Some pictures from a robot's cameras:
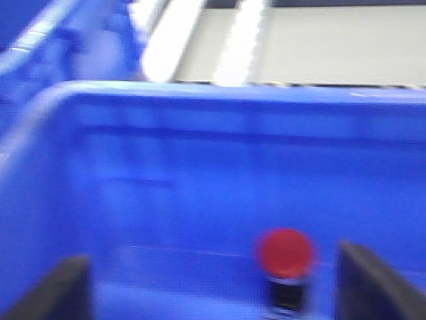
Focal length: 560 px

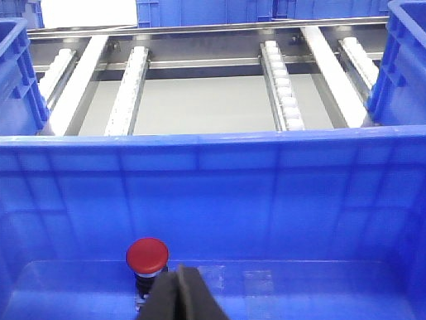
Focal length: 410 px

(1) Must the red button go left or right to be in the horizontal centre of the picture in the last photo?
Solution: right
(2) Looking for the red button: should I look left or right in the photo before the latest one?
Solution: right
